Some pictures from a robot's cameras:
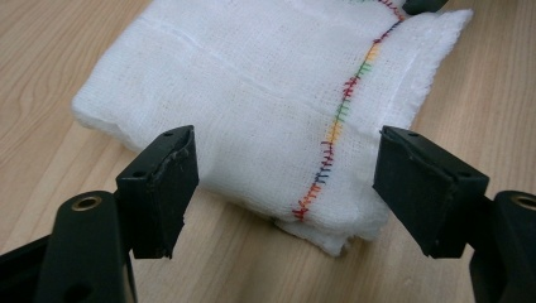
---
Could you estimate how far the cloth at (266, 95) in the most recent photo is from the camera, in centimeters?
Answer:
The depth of the cloth at (266, 95) in the most recent photo is 11.4 centimeters.
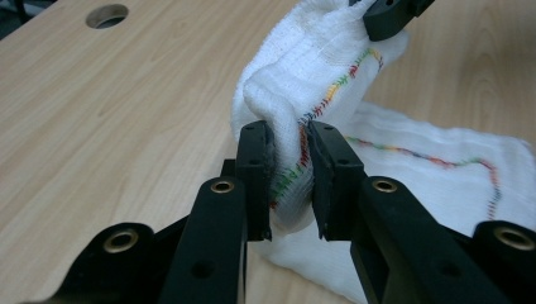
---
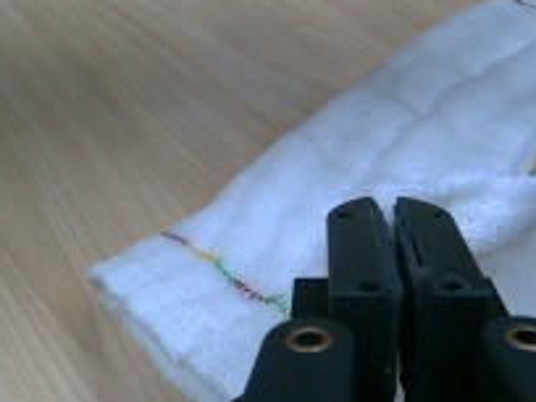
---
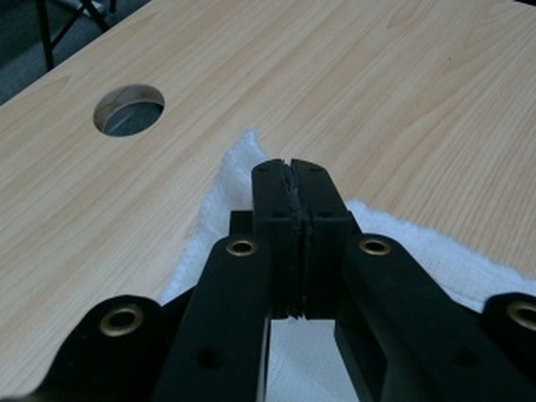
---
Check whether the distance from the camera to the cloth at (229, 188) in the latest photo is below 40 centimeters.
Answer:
yes
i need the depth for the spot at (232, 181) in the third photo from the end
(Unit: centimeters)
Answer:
The estimated depth of the spot at (232, 181) in the third photo from the end from the camera is 7.5 centimeters.
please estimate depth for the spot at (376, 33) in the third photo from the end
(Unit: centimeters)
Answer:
The z-distance from the camera to the spot at (376, 33) in the third photo from the end is 12.7 centimeters.
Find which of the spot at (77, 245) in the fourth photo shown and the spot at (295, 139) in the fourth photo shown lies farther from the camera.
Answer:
Looking at the spot at (77, 245) in the fourth photo shown and the spot at (295, 139) in the fourth photo shown, the one further back is the spot at (295, 139) in the fourth photo shown.
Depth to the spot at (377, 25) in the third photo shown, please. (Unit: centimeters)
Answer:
Relative to the camera, the spot at (377, 25) in the third photo shown sits at a depth of 29.1 centimeters.
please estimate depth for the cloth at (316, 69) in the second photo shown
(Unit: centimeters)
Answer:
From the lens, the cloth at (316, 69) in the second photo shown is about 12.0 centimeters away.
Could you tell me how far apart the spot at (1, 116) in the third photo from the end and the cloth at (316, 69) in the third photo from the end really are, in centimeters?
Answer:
The estimated distance from the cloth at (316, 69) in the third photo from the end to the spot at (1, 116) in the third photo from the end is 28.7 centimeters.
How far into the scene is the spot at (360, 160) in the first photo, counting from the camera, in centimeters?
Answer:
The spot at (360, 160) in the first photo is at a depth of 9.9 centimeters.
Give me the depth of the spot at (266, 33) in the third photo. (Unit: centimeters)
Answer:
The spot at (266, 33) in the third photo is at a depth of 28.4 centimeters.
